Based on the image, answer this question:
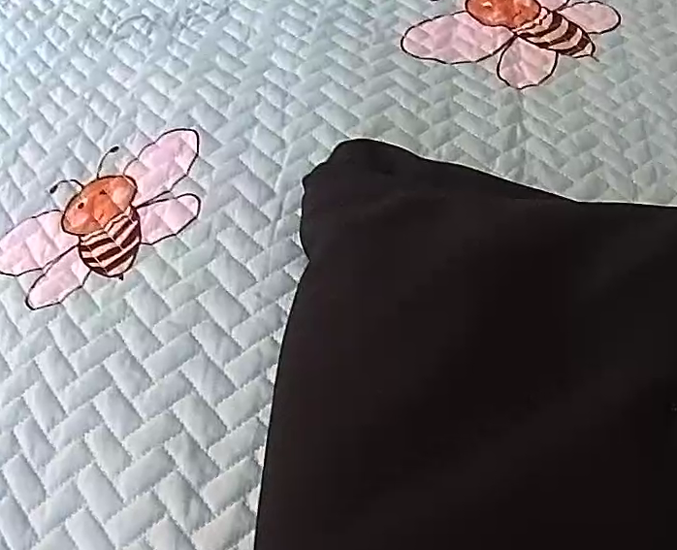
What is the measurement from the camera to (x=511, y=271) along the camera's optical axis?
11.36 inches

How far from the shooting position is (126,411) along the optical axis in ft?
1.068

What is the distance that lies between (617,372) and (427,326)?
0.075m

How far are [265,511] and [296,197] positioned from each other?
0.659 ft

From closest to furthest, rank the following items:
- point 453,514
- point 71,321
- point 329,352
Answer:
point 453,514 < point 329,352 < point 71,321

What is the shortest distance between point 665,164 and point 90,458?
14.02 inches

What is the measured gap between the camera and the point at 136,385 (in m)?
0.334

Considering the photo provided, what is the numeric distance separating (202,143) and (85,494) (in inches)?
8.91

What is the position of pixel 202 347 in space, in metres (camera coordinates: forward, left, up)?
(0.344, 0.066, -0.034)

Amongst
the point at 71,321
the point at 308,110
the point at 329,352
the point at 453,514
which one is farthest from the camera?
the point at 308,110

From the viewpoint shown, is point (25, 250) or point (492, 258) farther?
point (25, 250)

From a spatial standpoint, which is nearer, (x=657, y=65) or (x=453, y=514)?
(x=453, y=514)

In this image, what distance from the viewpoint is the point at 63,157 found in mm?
447

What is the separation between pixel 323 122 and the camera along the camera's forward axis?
0.436 meters

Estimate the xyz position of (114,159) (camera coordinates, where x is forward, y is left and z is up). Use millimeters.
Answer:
(438, 141, 76)

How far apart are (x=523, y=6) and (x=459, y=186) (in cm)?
24.2

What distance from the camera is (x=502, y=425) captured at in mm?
246

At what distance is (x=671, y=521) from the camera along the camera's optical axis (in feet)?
0.708

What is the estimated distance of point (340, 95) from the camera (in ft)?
1.474

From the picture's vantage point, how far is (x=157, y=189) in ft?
1.365

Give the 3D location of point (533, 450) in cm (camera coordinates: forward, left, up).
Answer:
(23.7, -6.8, -6.0)

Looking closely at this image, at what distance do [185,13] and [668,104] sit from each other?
36.4 cm

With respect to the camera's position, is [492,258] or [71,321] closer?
[492,258]
